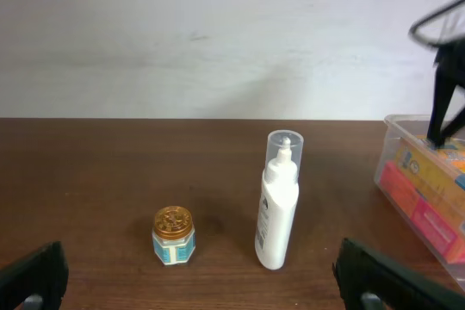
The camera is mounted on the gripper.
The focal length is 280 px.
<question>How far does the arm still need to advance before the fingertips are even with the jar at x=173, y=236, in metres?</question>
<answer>0.14 m.</answer>
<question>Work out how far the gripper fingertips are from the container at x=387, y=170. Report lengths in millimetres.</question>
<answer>388 mm.</answer>
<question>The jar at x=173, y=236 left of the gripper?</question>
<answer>Yes.</answer>
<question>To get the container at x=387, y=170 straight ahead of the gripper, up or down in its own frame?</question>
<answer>Down.</answer>
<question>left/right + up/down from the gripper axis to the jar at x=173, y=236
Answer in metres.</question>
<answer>Left: 0.03 m / down: 0.11 m.</answer>
